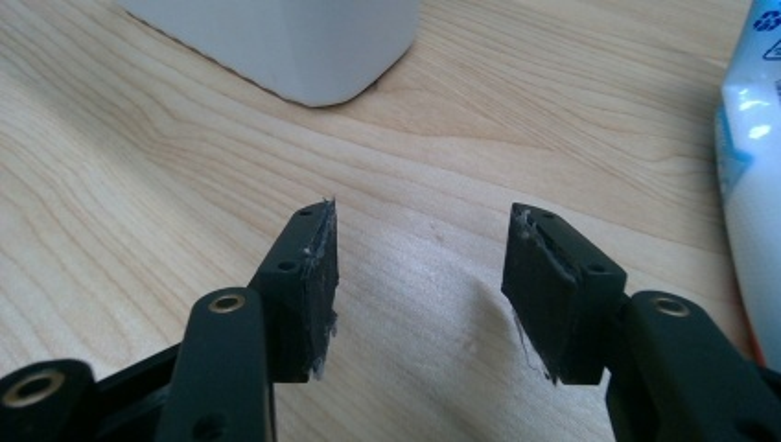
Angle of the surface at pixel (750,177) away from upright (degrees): 27
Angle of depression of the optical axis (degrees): 59
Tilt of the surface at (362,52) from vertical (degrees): 2
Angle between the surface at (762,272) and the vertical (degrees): 2
